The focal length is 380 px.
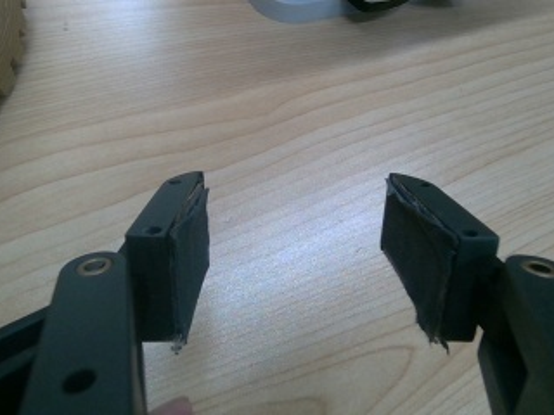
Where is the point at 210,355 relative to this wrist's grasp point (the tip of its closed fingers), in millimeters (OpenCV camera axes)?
(-26, 55, 19)

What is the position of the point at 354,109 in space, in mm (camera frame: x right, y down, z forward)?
(40, -51, 197)

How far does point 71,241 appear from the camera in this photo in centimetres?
13.8

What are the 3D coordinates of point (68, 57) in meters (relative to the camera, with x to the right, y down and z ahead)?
(-0.102, -0.073, 0.181)

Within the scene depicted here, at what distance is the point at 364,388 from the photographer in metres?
0.130

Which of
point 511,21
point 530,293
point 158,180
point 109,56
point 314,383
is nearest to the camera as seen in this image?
point 530,293

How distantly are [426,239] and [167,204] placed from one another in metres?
0.062

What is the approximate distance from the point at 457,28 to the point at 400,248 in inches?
8.67

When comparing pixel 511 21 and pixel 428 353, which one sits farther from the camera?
pixel 511 21

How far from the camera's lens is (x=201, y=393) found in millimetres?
121

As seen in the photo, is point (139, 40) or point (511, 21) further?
point (511, 21)

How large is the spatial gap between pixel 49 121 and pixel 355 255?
14.4 centimetres

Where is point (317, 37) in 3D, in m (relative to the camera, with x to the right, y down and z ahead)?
(0.024, -0.101, 0.223)

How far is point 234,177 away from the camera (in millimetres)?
164

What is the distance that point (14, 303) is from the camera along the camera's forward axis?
0.124 metres

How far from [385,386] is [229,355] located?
56 mm

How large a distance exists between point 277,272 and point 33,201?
9.8cm

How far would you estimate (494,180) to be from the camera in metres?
0.190

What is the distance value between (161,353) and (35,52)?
0.515 ft

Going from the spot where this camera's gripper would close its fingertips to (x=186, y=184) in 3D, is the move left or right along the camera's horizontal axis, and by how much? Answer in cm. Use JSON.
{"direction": "left", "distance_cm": 2.8}

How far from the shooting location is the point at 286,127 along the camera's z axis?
7.22 inches

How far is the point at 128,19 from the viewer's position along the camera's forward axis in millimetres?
202

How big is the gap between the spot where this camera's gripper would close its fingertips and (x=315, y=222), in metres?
0.055

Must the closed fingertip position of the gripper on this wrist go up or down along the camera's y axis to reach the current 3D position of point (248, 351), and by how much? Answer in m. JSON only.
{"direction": "down", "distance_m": 0.055}

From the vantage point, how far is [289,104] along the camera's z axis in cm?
19.1

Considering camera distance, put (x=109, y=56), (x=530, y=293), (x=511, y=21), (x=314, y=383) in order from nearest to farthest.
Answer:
(x=530, y=293) → (x=314, y=383) → (x=109, y=56) → (x=511, y=21)
